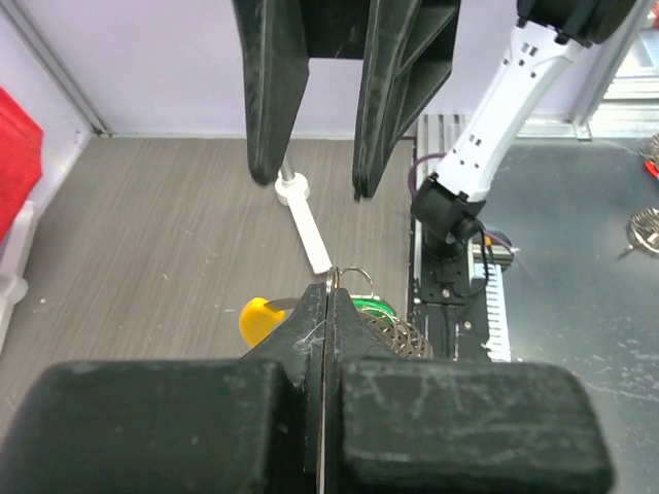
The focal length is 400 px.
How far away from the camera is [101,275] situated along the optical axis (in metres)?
0.674

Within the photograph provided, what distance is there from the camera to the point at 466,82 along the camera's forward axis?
727 mm

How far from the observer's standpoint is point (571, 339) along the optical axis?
53.2 centimetres

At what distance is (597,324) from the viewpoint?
0.538m

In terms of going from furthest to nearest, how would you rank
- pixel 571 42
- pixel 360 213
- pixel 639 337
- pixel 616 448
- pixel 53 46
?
pixel 53 46 → pixel 360 213 → pixel 639 337 → pixel 616 448 → pixel 571 42

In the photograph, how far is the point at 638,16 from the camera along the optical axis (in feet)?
1.889

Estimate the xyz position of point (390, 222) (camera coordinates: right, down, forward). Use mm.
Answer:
(101, -43, 668)

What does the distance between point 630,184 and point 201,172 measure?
2.483 feet

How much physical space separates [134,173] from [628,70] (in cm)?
101.5

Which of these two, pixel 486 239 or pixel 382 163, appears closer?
pixel 382 163

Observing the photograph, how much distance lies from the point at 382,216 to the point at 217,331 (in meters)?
0.320

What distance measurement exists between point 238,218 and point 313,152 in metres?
0.197

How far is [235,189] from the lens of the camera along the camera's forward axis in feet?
2.449

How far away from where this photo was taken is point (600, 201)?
25.35 inches

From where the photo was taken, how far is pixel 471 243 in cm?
62.4

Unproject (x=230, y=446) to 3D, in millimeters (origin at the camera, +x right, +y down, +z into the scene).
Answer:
(-8, 16, 31)

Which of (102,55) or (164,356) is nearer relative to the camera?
(164,356)

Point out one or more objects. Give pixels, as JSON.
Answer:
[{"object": "keyring", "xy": [401, 337]}]
